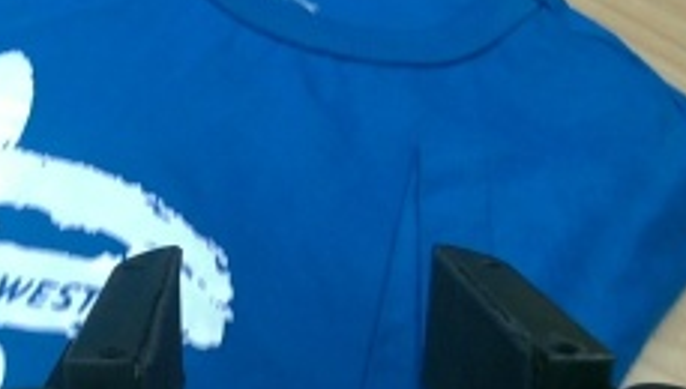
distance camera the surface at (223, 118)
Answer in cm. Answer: I'd estimate 18.3 cm.
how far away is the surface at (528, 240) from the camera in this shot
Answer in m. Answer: Looks like 0.177 m.
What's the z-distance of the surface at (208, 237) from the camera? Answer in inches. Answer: It's about 6.3 in away.
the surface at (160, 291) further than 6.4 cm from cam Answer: yes
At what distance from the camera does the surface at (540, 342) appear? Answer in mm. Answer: Looks like 75 mm.
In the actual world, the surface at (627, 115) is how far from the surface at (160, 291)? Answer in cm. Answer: Approximately 16.1 cm.
